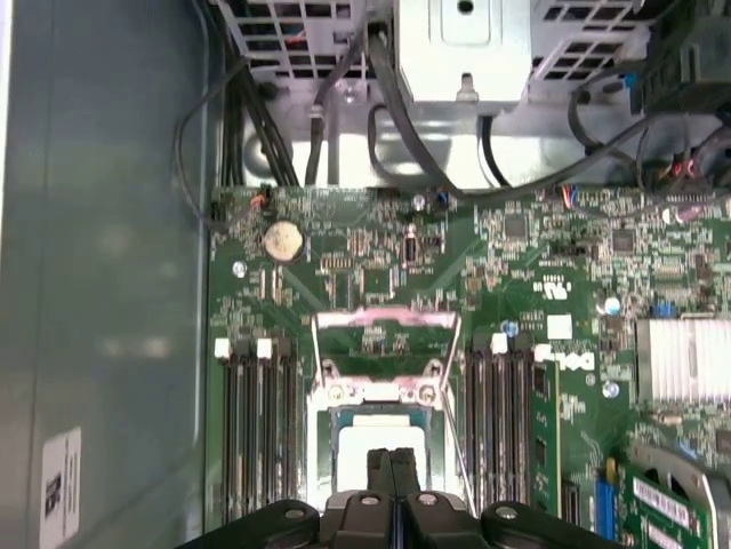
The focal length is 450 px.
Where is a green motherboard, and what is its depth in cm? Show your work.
Pixel: (377, 317)
Opposite edges: (208, 366), (706, 368)
Apparent size = sqrt((706 - 208)^2 + (368 - 366)^2) = 498 px
Real size ≈ 25.8 cm
Distance from the camera = focal length * real size / apparent size = 450 * 25.8 / 498 = 23.3 cm
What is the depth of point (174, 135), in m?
0.20
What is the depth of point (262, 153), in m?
0.26
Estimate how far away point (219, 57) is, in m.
0.25
